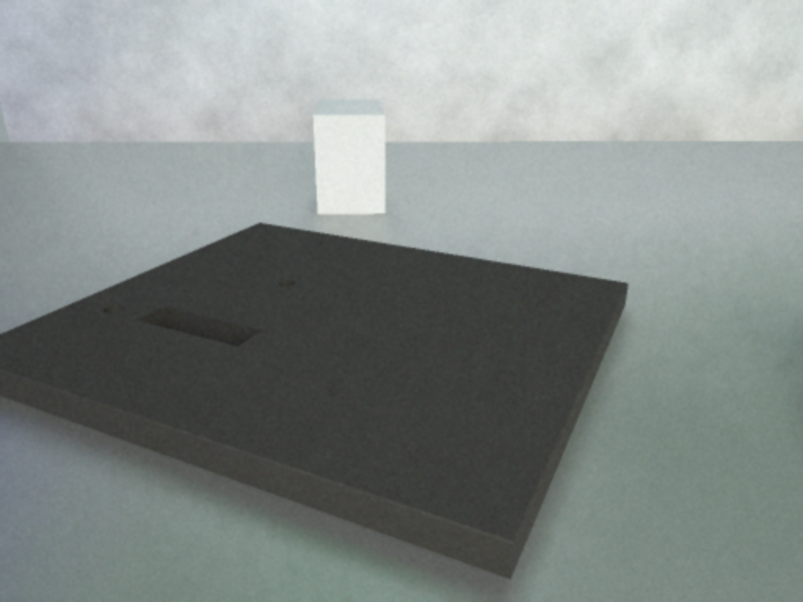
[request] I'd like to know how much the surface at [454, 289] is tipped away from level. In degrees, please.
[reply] 0
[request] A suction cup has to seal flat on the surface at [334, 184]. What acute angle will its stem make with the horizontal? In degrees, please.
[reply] 0
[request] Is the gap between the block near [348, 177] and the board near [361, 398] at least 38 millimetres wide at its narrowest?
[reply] Yes.
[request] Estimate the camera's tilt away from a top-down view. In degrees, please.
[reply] 66
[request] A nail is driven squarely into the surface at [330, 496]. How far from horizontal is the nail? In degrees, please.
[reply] 0
